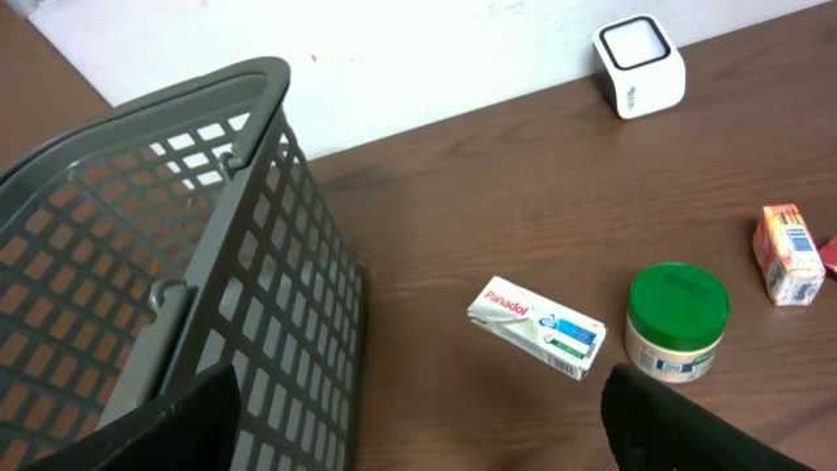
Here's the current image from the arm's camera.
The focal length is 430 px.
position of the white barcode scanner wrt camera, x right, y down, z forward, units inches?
[11.1, -8.5, 21.2]
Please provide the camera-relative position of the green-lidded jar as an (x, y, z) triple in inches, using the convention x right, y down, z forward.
[7.4, 2.0, 12.1]
